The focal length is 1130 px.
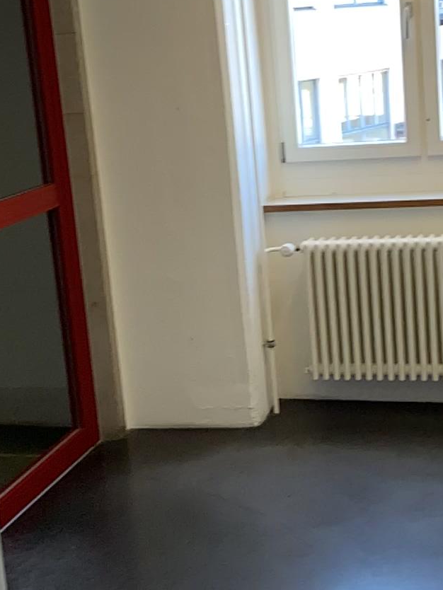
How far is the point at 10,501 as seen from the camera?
4.10m

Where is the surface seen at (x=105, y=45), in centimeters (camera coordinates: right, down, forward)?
(-46, -99, 447)

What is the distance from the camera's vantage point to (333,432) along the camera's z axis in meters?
4.53

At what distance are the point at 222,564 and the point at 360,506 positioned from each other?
57 cm

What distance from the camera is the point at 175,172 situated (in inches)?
177

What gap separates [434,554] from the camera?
3.42 metres

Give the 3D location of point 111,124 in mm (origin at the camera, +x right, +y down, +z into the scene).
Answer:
(-442, -684, 4544)

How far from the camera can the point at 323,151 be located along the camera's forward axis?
16.1 feet

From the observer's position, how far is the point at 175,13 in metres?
4.34

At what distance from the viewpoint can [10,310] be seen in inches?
186

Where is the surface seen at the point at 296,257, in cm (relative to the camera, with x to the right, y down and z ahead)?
(32, -16, 474)

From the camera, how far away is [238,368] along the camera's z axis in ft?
15.2

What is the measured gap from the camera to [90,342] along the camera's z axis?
15.3ft
